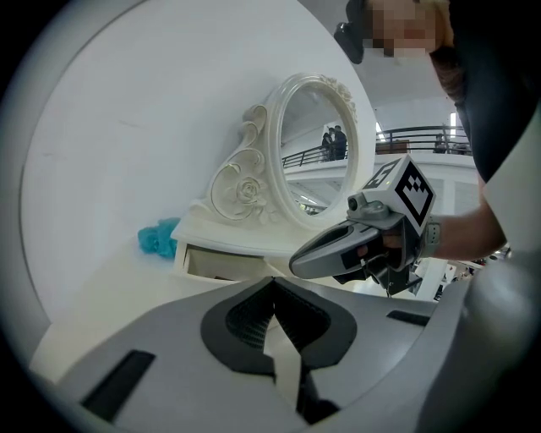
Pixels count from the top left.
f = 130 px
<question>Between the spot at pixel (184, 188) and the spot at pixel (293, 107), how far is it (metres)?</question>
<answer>0.417</answer>
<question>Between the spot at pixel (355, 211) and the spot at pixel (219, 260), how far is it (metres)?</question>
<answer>0.229</answer>
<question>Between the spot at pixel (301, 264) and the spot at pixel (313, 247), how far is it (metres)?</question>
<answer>0.031</answer>
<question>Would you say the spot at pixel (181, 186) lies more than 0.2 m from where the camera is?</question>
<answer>yes</answer>
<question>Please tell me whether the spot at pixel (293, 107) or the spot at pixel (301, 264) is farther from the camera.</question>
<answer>spot at pixel (293, 107)</answer>
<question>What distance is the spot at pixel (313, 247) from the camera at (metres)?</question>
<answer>0.156</answer>
